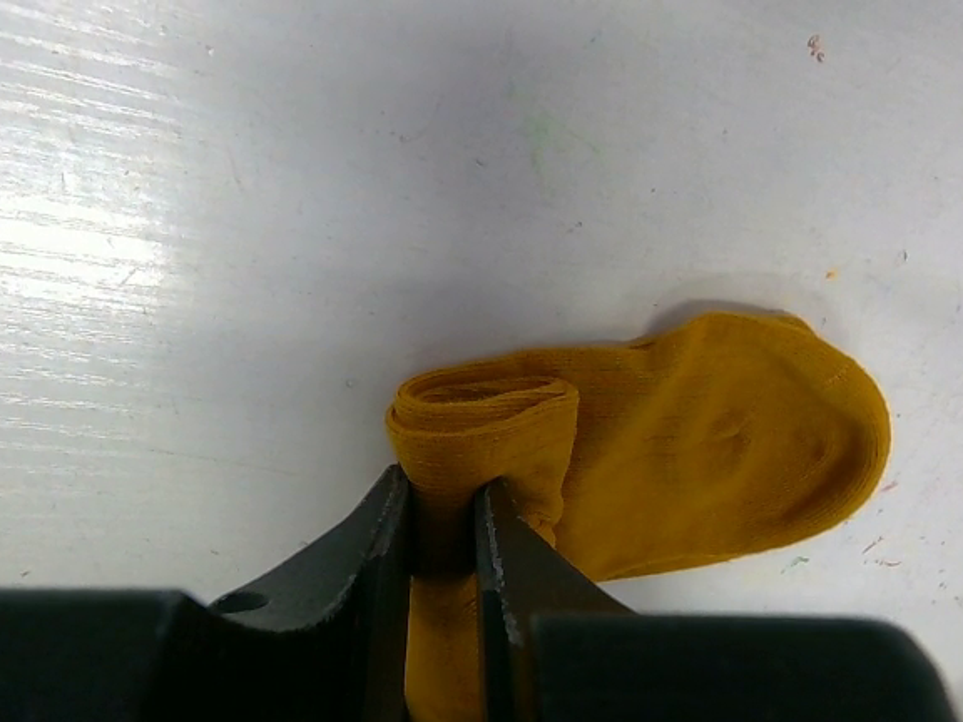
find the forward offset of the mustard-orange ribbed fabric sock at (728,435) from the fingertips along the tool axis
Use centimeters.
3.1 cm in the pointing direction.
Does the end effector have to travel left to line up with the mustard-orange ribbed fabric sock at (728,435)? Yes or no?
no
